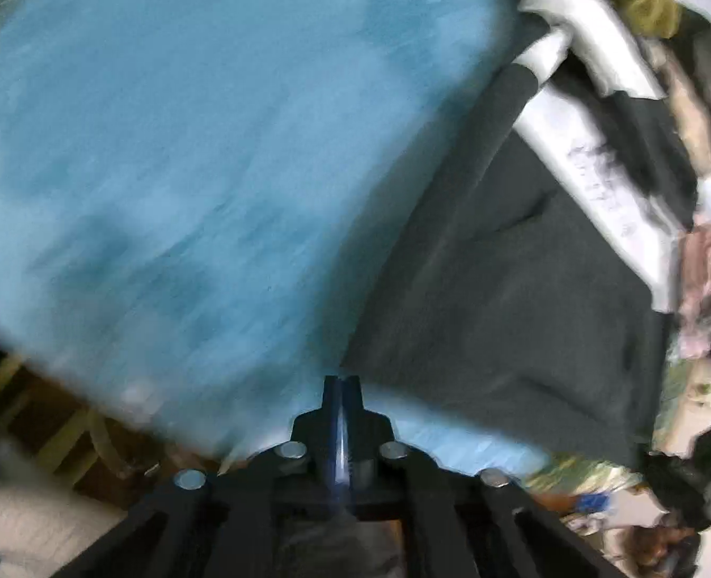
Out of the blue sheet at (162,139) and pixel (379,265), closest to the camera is the blue sheet at (162,139).
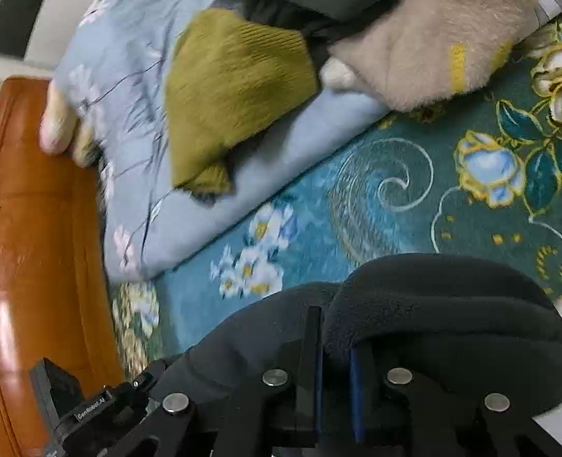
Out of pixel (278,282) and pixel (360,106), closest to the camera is pixel (360,106).
